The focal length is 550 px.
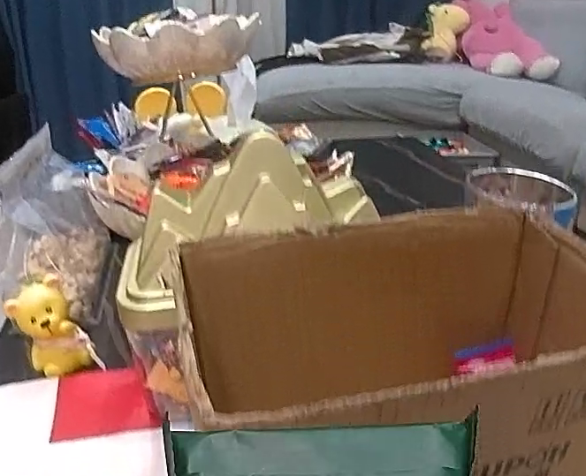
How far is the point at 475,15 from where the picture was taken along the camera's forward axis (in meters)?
2.455

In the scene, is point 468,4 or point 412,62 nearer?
point 412,62

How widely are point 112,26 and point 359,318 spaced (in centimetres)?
244.4

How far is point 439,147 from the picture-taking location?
6.185 ft

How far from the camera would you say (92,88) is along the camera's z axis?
2432 millimetres

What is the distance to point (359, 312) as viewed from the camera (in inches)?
13.54

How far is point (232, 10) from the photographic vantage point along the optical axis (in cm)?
247.6

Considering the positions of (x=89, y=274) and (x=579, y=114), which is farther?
(x=579, y=114)

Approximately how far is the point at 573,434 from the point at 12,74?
9.139 ft

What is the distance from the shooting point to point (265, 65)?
2.275m

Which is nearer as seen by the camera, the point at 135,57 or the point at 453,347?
the point at 453,347

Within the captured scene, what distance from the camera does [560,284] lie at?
319mm

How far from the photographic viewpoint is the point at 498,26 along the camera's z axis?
229.0cm

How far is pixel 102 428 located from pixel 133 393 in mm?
44

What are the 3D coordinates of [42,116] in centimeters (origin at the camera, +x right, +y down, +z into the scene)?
(-120.1, -64.3, 241.6)

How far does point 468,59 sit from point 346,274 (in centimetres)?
242.6

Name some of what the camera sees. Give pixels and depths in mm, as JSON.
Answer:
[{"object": "open cardboard box", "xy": [414, 342], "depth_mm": 365}, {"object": "gold mountain-shaped container", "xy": [255, 192], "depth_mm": 359}, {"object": "yellow bear", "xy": [48, 324], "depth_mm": 430}]

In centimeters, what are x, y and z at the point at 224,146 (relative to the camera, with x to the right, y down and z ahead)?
(-8.0, -11.1, 64.0)
